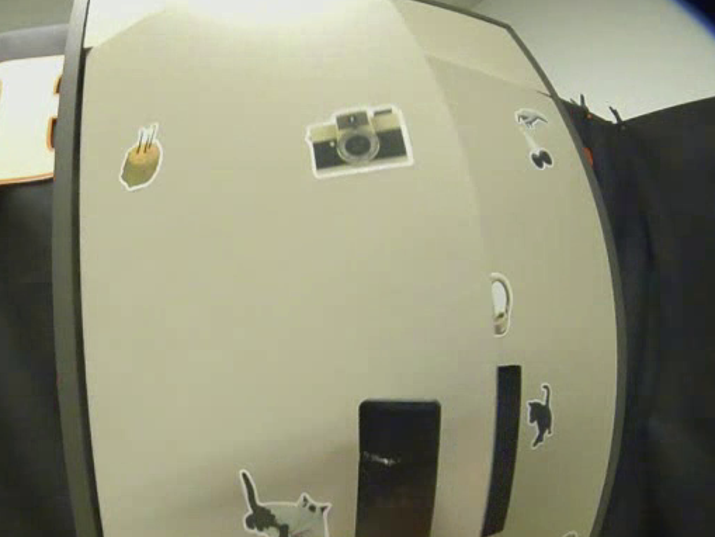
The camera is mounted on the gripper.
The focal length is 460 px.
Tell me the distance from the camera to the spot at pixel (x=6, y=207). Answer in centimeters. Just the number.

52

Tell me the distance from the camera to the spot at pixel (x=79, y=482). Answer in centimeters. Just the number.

22

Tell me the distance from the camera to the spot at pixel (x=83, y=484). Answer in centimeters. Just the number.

22

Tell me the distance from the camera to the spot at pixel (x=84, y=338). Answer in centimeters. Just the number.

25

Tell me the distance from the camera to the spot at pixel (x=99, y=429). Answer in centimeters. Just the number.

24

